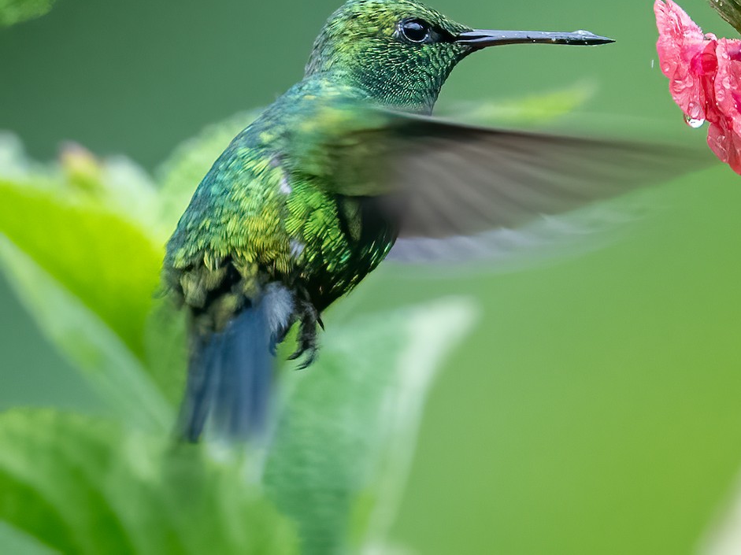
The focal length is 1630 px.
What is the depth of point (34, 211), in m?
0.161
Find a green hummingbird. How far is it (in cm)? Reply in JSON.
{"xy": [359, 194], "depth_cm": 19.8}
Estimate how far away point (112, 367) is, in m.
0.171
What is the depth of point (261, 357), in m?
0.182
